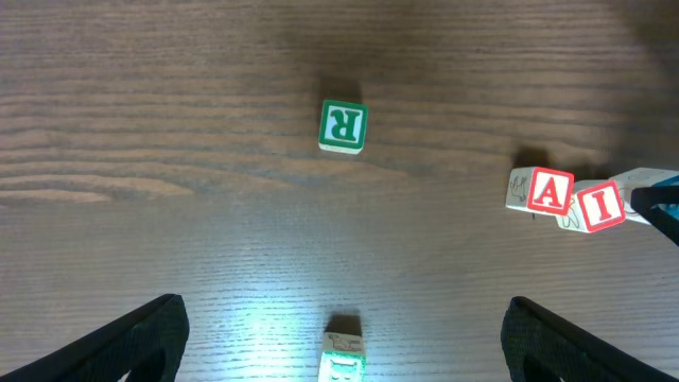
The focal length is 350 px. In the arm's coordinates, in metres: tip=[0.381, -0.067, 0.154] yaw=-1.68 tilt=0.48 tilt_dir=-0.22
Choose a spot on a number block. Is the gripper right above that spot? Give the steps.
Number block: at (343, 357)
Where the gripper would land: (328, 240)
Offset right in the image ≈ 0.010 m
Offset up in the image ≈ -0.073 m
Image right, in the arm's axes = (cos(yaw), sin(yaw)) = (cos(-1.68), sin(-1.68)) = (-0.109, -0.994)
Image up, in the arm's axes = (-sin(yaw), cos(yaw)) = (0.994, -0.109)
Move = offset right * image right + offset up * image up = 0.010 * (-0.109, -0.994) + (-0.073) * (0.994, -0.109) = (-0.074, -0.002) m
New position = tip + move = (0.381, -0.067) + (-0.074, -0.002) = (0.307, -0.069) m
Length of the move = sqrt((-0.074)^2 + (-0.002)^2) = 0.074 m
Lined up (within 0.02 m)? 0.074 >= 0.02, so no
